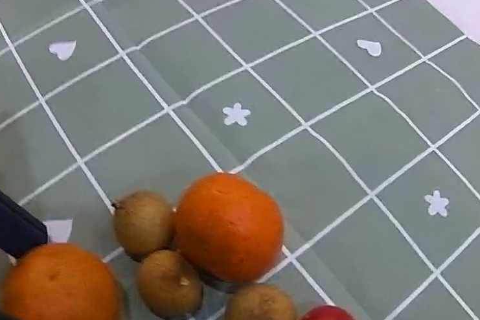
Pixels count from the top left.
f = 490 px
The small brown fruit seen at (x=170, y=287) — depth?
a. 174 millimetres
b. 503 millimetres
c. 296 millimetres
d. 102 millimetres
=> a. 174 millimetres
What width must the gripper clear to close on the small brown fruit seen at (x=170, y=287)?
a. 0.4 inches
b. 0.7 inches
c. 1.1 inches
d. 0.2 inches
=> c. 1.1 inches
